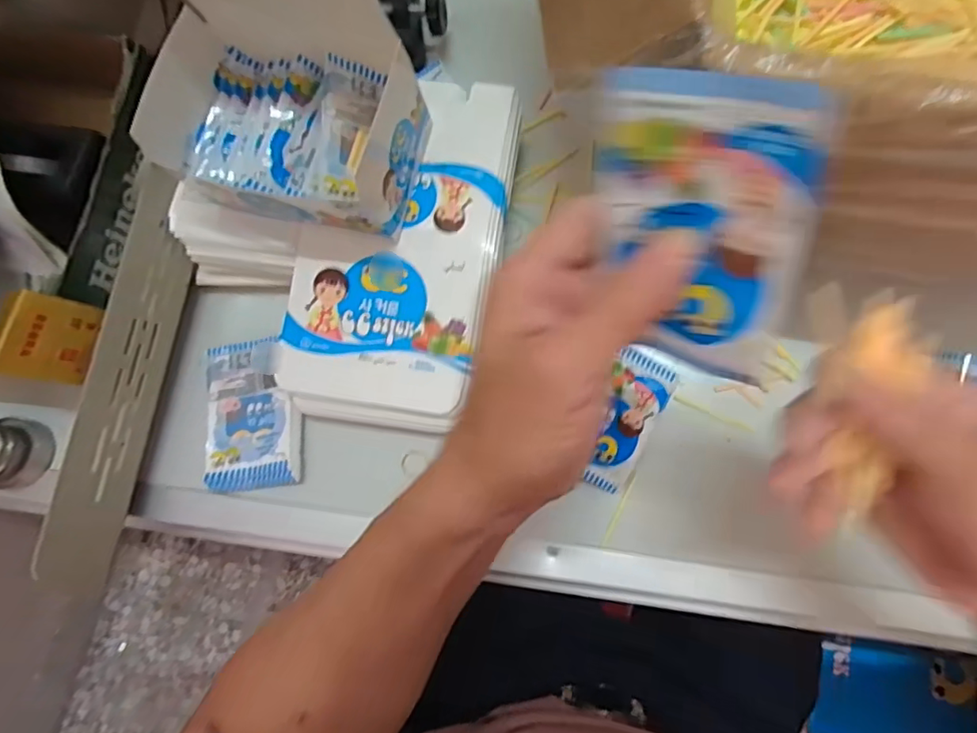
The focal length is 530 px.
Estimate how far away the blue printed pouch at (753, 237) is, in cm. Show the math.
Edge pixels: (721, 71), (721, 377)
Actual size ≈ 10.2 cm
Size in the image = 377 - 71 = 306 px
Depth = focal length * actual size / size in the image = 530 * 10.2 / 306 = 17.7 cm
